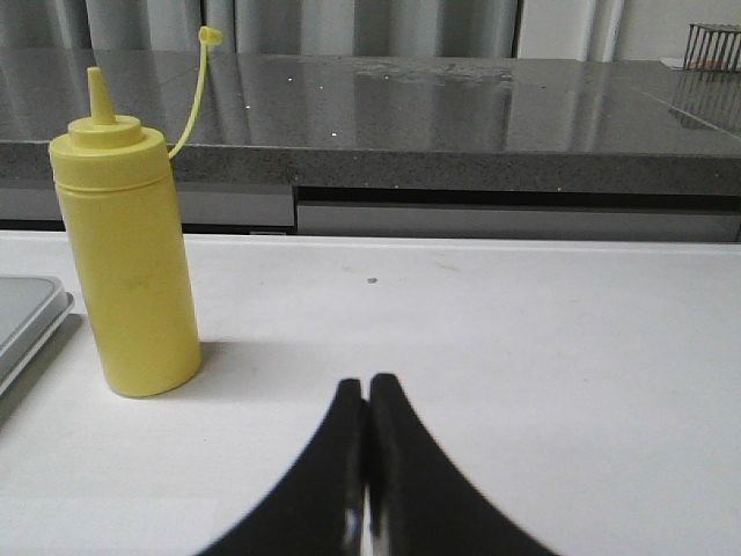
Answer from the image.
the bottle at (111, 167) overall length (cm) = 19.8
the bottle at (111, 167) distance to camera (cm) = 30.5
